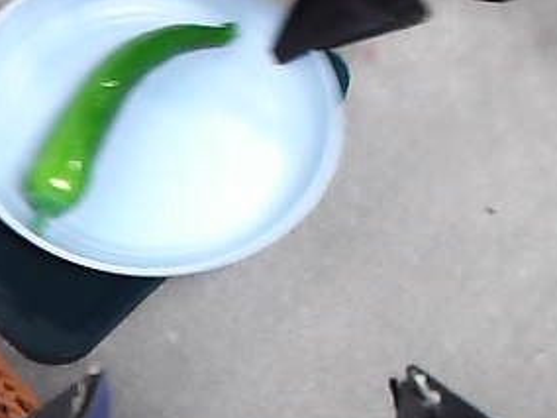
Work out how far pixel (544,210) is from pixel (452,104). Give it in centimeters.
~9 cm
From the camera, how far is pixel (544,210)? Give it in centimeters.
~53 cm
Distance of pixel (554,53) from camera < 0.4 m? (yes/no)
no
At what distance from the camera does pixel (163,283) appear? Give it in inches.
~18 in
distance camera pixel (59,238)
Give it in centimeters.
~46 cm
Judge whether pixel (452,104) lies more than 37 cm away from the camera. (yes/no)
yes
